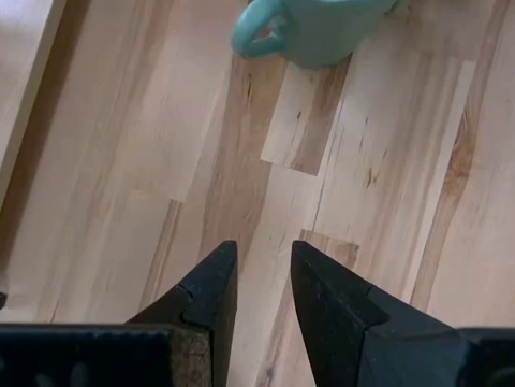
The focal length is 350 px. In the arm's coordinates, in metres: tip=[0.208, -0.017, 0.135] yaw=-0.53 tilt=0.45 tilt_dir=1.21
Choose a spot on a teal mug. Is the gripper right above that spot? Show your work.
Teal mug: at (319, 27)
Going straight down, the gripper lands at: (268, 242)
Error right in the picture ≈ 0.029 m
Error up in the picture ≈ 0.121 m
Picture right, in the arm's axes = (cos(yaw), sin(yaw)) = (cos(-0.53), sin(-0.53)) = (0.863, -0.506)
Picture up, in the arm's axes = (-sin(yaw), cos(yaw)) = (0.506, 0.863)
Move = error right × picture right + error up × picture up = 0.029 × (0.863, -0.506) + 0.121 × (0.506, 0.863) = (0.086, 0.090) m
Target = tip + move = (0.208, -0.017) + (0.086, 0.090) = (0.294, 0.073) m
Length of the move = √(0.086² + 0.090²) = 0.124 m
Lined up (within 0.02 m)? 0.124 ≥ 0.02, so no
